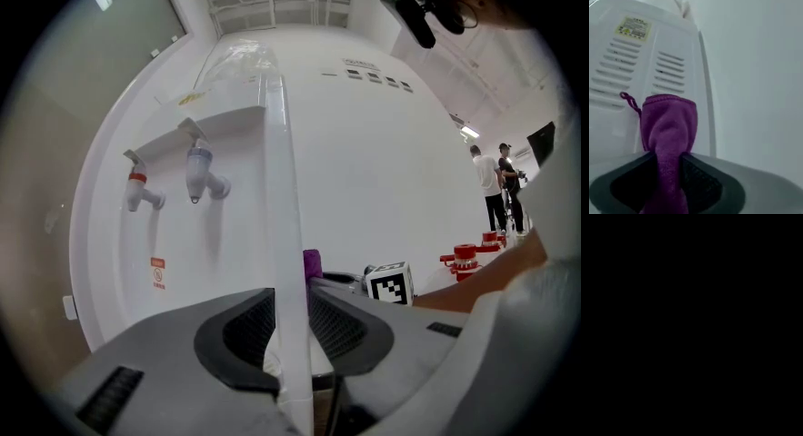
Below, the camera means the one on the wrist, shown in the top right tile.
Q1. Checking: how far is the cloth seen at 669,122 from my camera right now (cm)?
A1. 10.6 centimeters

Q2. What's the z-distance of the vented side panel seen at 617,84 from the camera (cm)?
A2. 11.4 centimeters

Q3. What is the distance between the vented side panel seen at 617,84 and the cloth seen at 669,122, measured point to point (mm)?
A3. 84 millimeters

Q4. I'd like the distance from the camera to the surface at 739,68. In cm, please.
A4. 17.4 centimeters

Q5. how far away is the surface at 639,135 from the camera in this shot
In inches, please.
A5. 4.5 inches

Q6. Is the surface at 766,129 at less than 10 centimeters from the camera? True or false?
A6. false

